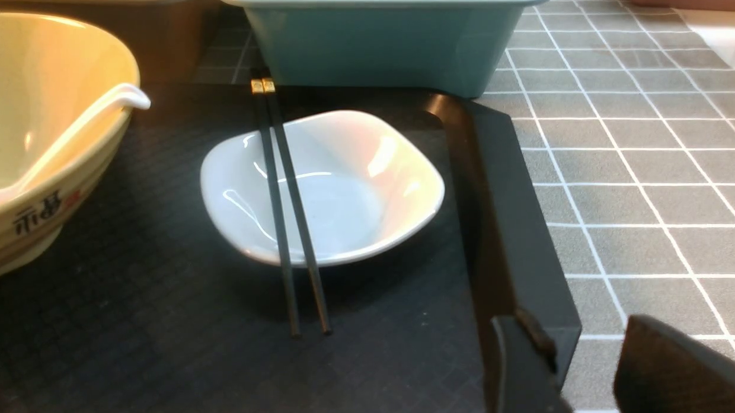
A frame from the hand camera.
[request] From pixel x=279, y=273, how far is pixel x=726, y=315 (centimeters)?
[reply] 23.3
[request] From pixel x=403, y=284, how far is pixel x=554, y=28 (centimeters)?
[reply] 37.1
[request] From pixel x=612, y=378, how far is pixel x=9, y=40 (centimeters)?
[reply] 38.6
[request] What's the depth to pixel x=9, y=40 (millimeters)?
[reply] 333
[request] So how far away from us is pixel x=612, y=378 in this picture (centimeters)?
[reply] 24.6
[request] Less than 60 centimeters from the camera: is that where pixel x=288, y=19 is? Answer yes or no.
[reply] Yes.
